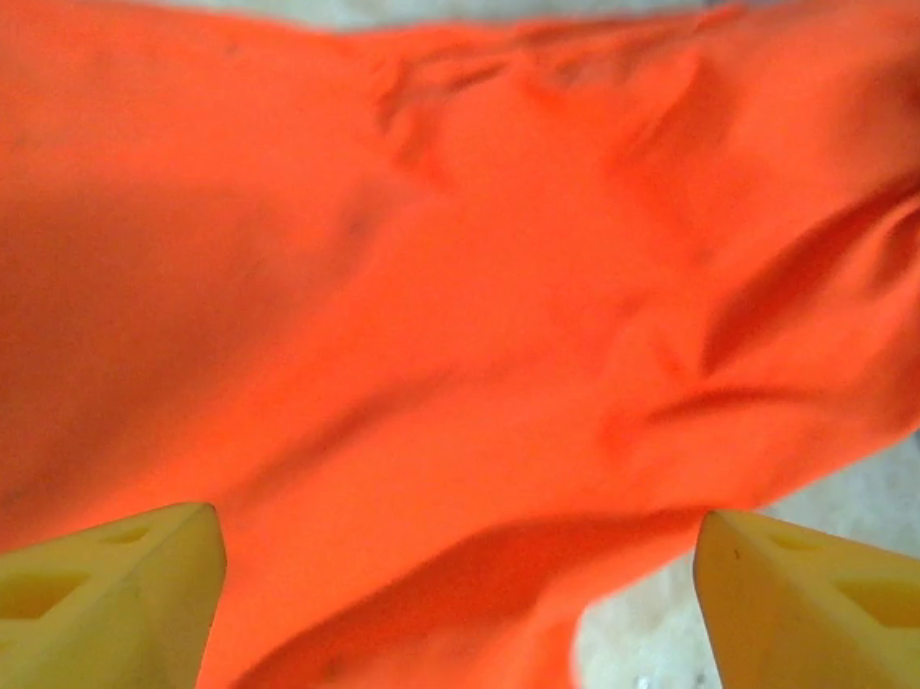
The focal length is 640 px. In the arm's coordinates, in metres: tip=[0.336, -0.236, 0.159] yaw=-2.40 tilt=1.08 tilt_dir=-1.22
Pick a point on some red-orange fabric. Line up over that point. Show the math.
Red-orange fabric: at (468, 303)
Spot straight below the gripper: (207, 590)
Gap right in the picture: about 0.089 m
Gap up in the picture: about 0.122 m
Picture right, in the arm's axes = (cos(yaw), sin(yaw)) = (cos(-2.40), sin(-2.40)) = (-0.737, -0.675)
Picture up, in the arm's axes = (-sin(yaw), cos(yaw)) = (0.675, -0.737)
Move = gap right * picture right + gap up * picture up = 0.089 * (-0.737, -0.675) + 0.122 * (0.675, -0.737) = (0.017, -0.150) m
Goal = tip + move = (0.336, -0.236) + (0.017, -0.150) = (0.353, -0.386) m
Distance to move = sqrt(0.017^2 + (-0.150)^2) = 0.151 m
Already lined up (within 0.02 m)? 0.151 >= 0.02, so no
